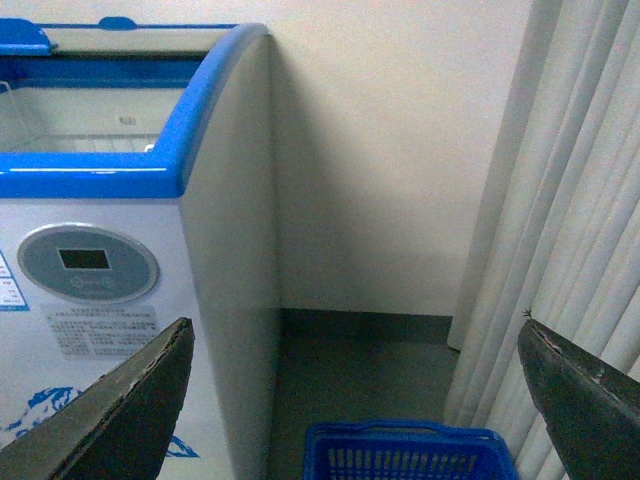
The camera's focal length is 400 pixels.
Input: Tell me the distance from the viewpoint to the point at 541,197. [cm]
Output: about 56.9 centimeters
Input: Tell me the distance from the viewpoint to the point at 59,395. [cm]
Output: about 41.0 centimeters
Input: Tell me the distance from the viewpoint to the point at 223,397. [cm]
Output: about 43.4 centimeters
Input: Tell me the distance from the viewpoint to the point at 485,217. [cm]
Output: about 79.2 centimeters
Input: Tell me the distance from the viewpoint to the point at 168,192. [cm]
Output: about 28.9 centimeters
